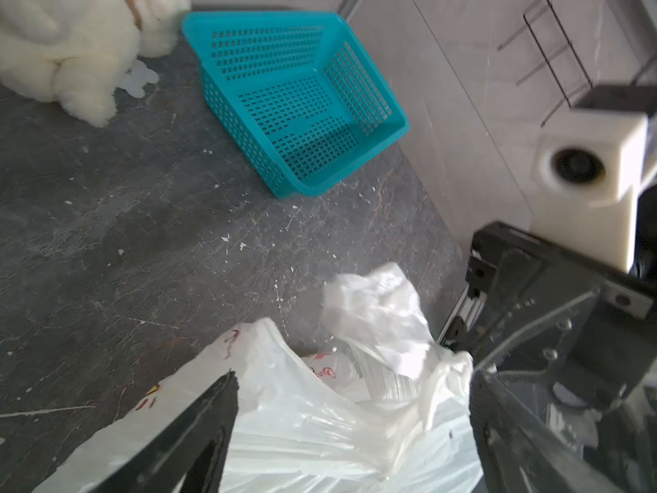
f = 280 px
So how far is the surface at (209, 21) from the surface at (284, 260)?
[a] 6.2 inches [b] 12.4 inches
[b] 12.4 inches
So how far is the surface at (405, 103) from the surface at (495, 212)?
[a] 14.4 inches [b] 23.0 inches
[a] 14.4 inches
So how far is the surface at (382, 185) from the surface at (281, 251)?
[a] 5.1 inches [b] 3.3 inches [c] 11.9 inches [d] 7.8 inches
[c] 11.9 inches
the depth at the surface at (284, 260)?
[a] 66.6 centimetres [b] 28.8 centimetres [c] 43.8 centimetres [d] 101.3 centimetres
[c] 43.8 centimetres
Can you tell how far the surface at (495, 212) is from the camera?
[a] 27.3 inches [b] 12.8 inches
[a] 27.3 inches
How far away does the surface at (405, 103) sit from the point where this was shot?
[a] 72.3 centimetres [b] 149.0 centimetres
[a] 72.3 centimetres
